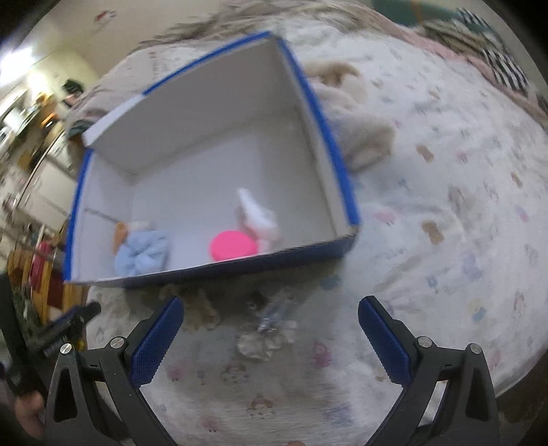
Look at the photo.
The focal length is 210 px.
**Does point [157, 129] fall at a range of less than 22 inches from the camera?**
yes

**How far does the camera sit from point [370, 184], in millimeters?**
223 millimeters.

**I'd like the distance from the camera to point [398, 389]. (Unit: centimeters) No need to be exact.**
It's roughly 13 centimeters from the lens.

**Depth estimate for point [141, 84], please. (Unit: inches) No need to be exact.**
About 21 inches.

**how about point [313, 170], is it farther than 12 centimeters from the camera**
yes

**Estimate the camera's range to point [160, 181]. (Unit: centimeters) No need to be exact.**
I'd say 31 centimeters.

